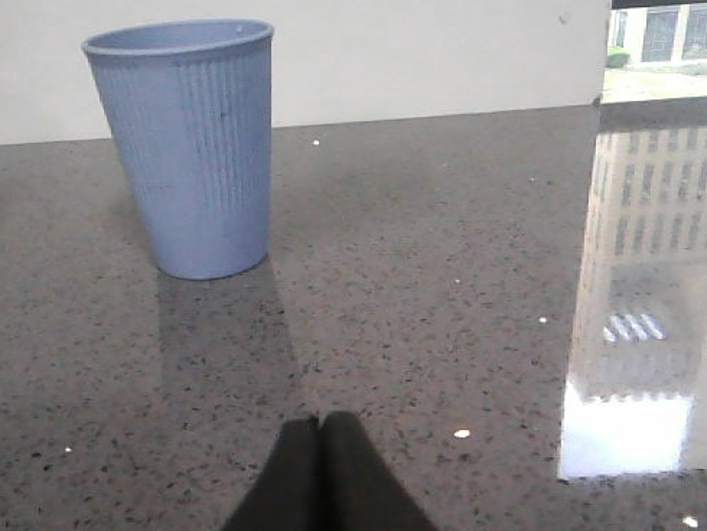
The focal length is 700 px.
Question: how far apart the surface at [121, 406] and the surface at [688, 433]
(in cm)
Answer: 19.2 centimeters

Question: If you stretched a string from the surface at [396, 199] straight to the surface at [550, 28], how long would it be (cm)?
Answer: 24.3 centimeters

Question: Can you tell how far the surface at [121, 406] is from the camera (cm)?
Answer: 25.0 centimeters

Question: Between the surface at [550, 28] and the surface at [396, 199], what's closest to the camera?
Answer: the surface at [396, 199]

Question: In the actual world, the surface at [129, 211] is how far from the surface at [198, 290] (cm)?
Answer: 12.6 centimeters

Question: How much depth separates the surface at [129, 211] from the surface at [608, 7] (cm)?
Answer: 14.2 centimeters

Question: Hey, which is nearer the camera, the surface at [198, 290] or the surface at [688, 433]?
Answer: the surface at [688, 433]

